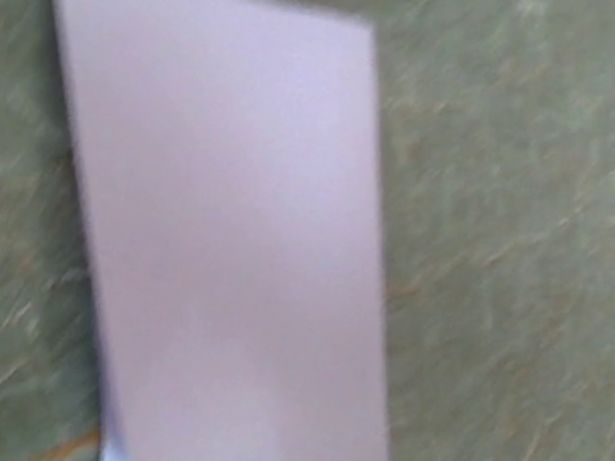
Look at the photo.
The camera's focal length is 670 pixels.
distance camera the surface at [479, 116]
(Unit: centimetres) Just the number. 24.7
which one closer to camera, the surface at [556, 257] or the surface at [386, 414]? surface at [386, 414]
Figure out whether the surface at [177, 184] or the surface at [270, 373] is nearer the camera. surface at [177, 184]
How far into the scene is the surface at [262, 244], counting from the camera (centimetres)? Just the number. 16.2
